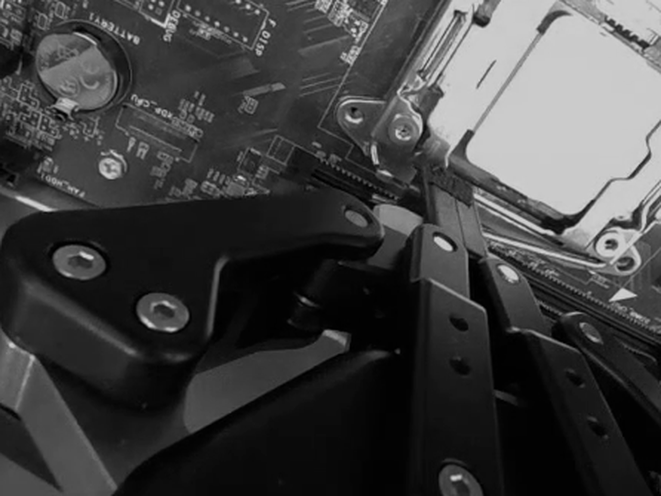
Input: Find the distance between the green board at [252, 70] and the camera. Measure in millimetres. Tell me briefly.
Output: I'd estimate 152 millimetres.
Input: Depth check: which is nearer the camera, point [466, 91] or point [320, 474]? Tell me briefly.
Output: Pretty sure it's point [320, 474].
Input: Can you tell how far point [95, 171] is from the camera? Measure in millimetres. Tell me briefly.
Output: The depth is 172 millimetres.
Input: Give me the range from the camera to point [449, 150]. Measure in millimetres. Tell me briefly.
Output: Point [449, 150] sits about 150 millimetres away.
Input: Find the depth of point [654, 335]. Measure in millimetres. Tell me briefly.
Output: Roughly 183 millimetres.
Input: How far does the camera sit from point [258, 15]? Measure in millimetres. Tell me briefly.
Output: Close to 144 millimetres.
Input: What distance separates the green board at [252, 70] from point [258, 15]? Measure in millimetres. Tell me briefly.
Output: That's roughly 14 millimetres.
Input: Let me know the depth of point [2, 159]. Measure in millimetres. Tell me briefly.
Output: That's 161 millimetres.
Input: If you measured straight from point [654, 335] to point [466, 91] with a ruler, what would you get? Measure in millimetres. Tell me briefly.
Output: About 107 millimetres.
